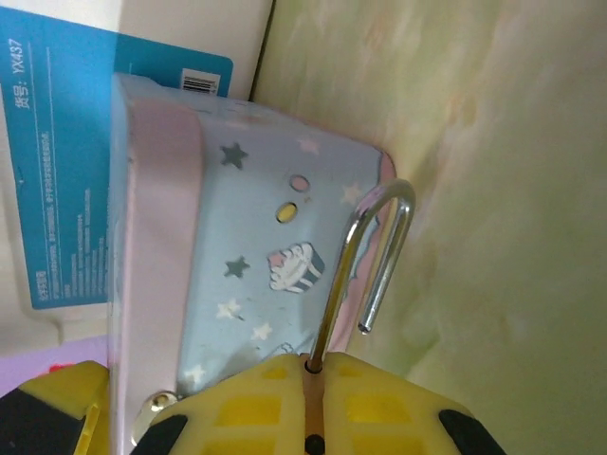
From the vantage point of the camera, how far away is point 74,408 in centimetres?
17.6

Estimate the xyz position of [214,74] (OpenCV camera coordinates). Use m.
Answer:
(-0.048, -0.081, 0.195)

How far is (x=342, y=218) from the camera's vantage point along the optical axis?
109 millimetres

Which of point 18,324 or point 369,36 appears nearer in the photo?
point 369,36

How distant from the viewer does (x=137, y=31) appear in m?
0.167

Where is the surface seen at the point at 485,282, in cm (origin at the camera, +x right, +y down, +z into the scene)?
(4.2, 1.3, 8.7)

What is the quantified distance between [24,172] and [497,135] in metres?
0.212

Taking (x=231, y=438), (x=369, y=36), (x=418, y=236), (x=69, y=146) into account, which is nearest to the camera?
(x=231, y=438)

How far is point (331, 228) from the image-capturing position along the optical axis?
0.355 ft

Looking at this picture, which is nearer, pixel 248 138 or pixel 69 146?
pixel 248 138

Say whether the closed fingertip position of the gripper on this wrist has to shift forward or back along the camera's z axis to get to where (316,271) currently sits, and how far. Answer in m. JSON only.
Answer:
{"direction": "forward", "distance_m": 0.020}

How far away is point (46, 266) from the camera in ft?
0.737

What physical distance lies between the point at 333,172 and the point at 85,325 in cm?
25.4

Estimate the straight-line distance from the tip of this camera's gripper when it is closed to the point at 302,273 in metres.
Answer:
0.029

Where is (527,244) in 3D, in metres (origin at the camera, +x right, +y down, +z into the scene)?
(0.047, 0.003, 0.078)

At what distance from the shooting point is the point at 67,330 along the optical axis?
0.264m

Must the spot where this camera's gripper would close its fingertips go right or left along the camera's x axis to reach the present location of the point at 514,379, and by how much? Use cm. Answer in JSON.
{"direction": "right", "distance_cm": 4.4}

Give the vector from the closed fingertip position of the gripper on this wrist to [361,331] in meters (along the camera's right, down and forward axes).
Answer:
(0.017, -0.001, 0.032)

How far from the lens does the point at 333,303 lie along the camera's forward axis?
0.284 feet

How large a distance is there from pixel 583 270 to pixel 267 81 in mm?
175

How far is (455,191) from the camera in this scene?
0.309 ft

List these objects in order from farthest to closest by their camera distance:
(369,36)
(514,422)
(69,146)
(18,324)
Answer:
(18,324)
(69,146)
(369,36)
(514,422)

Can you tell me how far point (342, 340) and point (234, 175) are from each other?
0.247ft

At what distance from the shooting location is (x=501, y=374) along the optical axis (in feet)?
0.271

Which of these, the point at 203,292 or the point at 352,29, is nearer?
the point at 203,292

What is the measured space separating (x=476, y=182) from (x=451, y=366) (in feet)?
0.155
